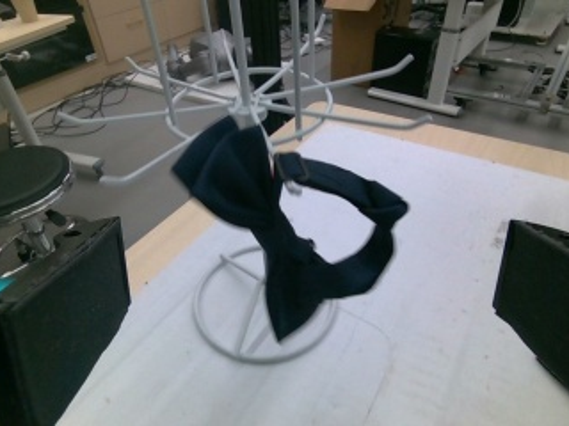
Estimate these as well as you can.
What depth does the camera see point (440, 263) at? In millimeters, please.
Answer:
~396 millimeters
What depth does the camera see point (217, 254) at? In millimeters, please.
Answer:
~413 millimeters
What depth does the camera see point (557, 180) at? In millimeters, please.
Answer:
~497 millimeters
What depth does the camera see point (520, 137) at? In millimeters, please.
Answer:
~1828 millimeters
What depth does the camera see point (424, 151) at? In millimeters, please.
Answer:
~559 millimeters
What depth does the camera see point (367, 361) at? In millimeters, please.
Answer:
~318 millimeters
